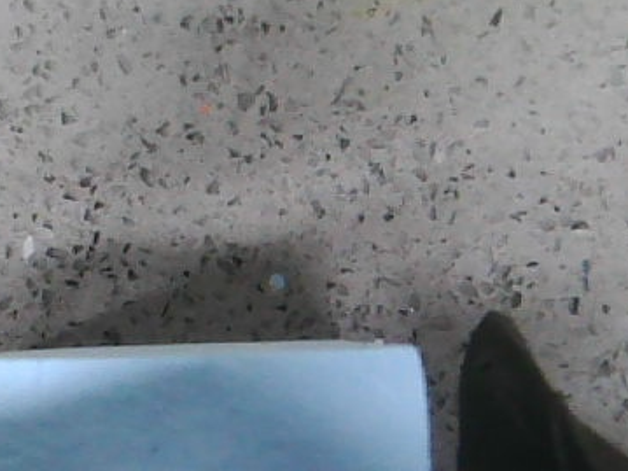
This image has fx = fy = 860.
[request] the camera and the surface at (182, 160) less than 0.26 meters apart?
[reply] Yes
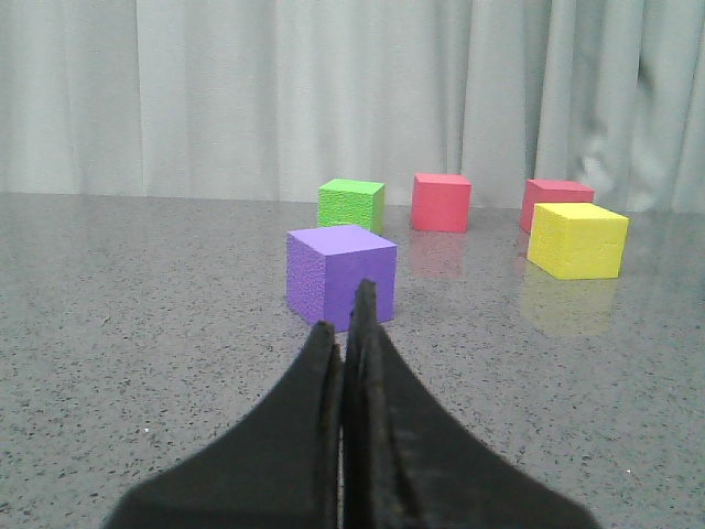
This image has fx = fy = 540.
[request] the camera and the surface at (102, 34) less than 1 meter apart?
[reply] Yes
